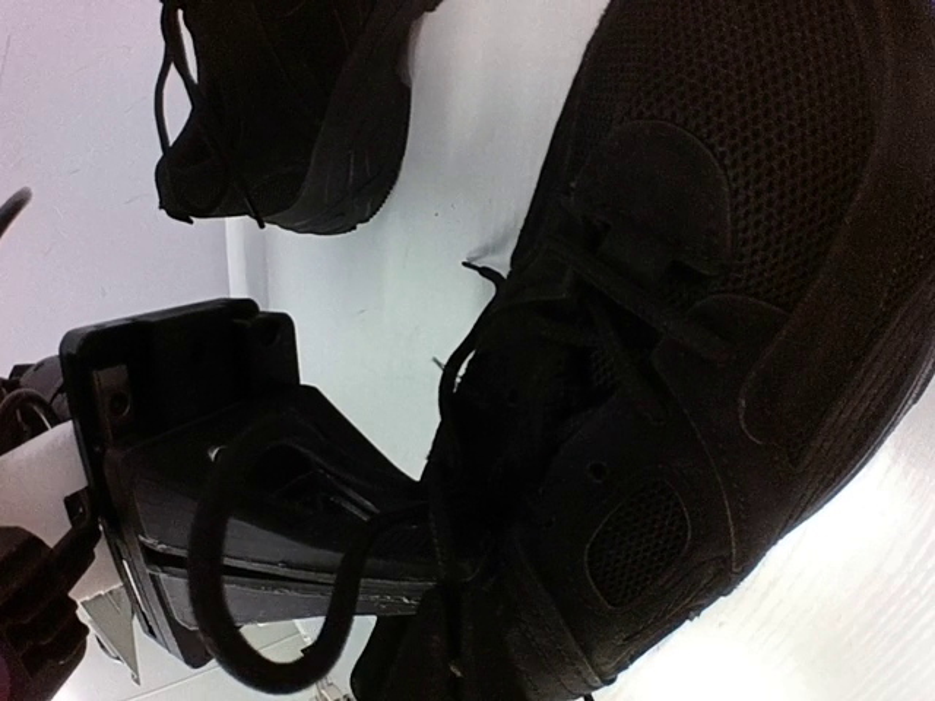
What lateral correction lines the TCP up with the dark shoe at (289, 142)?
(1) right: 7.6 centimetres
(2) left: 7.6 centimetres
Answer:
(2) left: 7.6 centimetres
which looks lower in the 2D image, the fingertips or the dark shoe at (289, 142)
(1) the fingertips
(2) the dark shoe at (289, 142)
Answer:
(1) the fingertips
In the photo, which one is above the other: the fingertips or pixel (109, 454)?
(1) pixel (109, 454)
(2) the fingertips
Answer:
(1) pixel (109, 454)
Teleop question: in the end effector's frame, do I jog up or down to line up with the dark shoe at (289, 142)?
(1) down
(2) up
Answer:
(2) up
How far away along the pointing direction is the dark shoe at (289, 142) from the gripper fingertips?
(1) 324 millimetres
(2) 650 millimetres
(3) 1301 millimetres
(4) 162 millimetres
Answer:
(4) 162 millimetres
